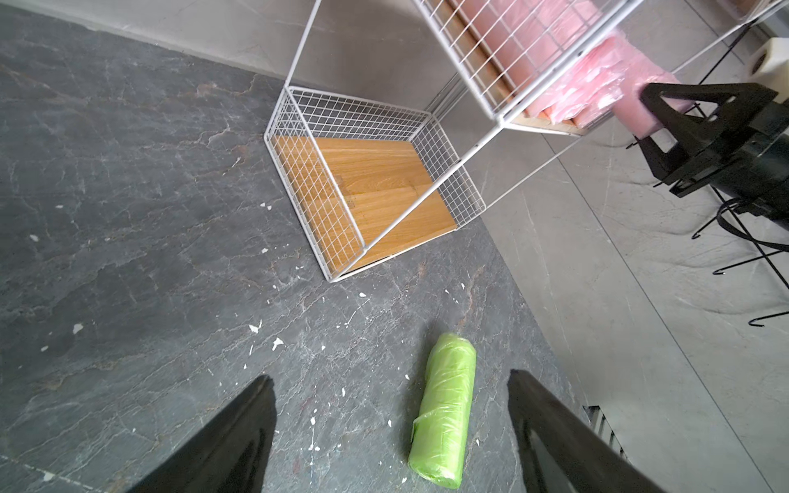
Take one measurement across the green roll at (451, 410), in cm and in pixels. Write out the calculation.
Real size: about 5.2 cm
Endpoints: (420, 407), (469, 413)
Apparent size = sqrt((469 - 420)^2 + (413 - 407)^2) = 49 px
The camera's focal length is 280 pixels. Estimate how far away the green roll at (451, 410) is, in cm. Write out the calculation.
Distance = focal length * real size / apparent size = 280 * 5.2 / 49 = 29.7 cm
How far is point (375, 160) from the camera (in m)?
0.466
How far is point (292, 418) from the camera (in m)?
0.240
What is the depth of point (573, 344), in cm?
59.1
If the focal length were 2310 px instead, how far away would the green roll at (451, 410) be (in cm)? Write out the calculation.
Distance = focal length * real size / apparent size = 2310 * 5.2 / 49 = 245.1 cm
